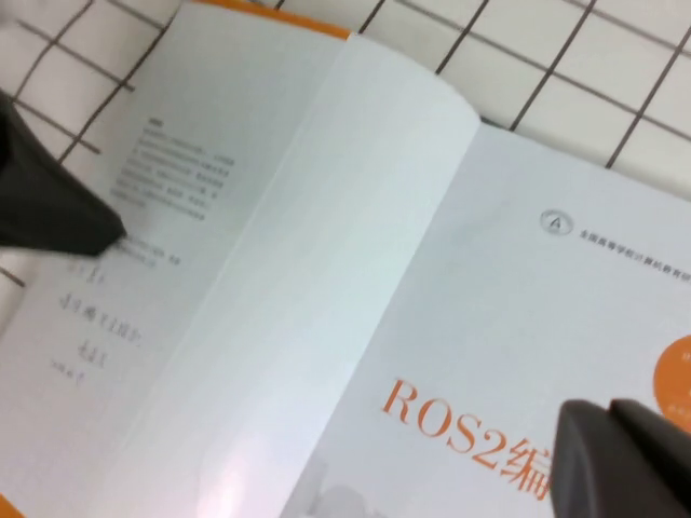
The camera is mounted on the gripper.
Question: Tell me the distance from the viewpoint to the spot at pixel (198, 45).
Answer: 367 mm.

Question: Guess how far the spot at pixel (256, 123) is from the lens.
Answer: 336 mm.

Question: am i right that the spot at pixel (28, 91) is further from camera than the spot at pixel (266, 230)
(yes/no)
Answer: Yes.

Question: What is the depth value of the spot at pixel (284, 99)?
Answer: 338 mm.

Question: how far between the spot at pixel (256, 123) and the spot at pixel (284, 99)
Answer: 19 mm.

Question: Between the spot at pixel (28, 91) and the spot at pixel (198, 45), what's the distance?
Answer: 102 mm.

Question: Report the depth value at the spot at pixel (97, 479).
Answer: 297 mm.

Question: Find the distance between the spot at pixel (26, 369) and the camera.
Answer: 319 mm.

